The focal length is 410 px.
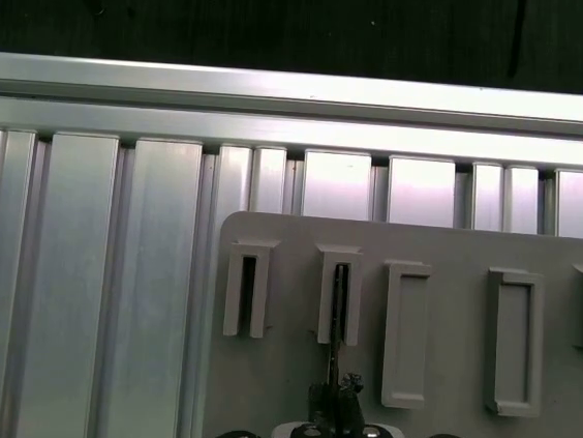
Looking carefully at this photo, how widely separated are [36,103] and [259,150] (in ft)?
0.348

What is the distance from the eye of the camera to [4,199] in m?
0.187

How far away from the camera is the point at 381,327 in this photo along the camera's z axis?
0.178 metres

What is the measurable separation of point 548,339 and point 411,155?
10.2cm

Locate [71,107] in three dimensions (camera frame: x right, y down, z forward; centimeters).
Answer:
(-10.2, -5.2, 18.9)

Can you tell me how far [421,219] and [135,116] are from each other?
13.9cm

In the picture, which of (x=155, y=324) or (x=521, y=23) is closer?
(x=155, y=324)

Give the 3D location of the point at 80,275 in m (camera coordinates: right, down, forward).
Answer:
(-0.095, 0.026, 0.184)

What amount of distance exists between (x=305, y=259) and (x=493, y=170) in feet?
0.322

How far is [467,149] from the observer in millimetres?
190

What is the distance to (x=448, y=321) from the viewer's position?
0.586 feet

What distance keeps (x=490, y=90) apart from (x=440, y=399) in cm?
14.3

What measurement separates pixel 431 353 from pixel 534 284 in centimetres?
5.2

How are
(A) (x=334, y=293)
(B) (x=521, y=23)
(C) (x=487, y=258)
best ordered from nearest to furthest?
(A) (x=334, y=293)
(C) (x=487, y=258)
(B) (x=521, y=23)

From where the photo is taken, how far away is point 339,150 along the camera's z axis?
190 millimetres

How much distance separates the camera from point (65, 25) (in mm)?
1011

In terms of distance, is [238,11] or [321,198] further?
[238,11]

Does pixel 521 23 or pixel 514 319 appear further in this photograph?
pixel 521 23

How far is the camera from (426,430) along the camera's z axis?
0.176 metres

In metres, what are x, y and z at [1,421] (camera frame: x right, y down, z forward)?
(-0.128, 0.090, 0.181)

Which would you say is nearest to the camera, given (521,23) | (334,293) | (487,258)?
(334,293)

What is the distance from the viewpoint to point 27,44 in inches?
40.08

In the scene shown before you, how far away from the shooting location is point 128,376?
182 mm
